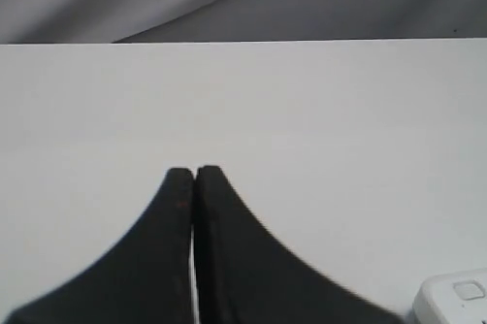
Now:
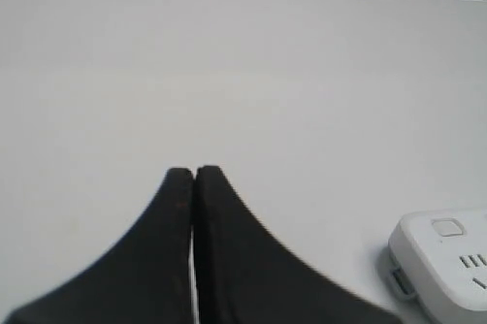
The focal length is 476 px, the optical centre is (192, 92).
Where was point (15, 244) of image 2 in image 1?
out of view
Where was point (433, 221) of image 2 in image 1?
[454, 284]
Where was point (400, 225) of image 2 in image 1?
[422, 289]
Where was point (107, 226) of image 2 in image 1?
hidden
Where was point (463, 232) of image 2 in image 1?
[484, 294]
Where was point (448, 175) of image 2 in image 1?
[470, 230]
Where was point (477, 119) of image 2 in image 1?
out of view
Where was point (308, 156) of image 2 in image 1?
[330, 218]
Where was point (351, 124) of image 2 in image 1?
[370, 181]
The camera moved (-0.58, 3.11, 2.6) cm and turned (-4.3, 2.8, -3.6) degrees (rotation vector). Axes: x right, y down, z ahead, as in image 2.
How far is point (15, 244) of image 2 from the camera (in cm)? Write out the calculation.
In image 1: out of view, so can't triangulate
Depth ≈ 31.3 cm
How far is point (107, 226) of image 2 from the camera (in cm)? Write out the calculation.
In image 1: hidden, so can't triangulate
Depth ≈ 33.1 cm
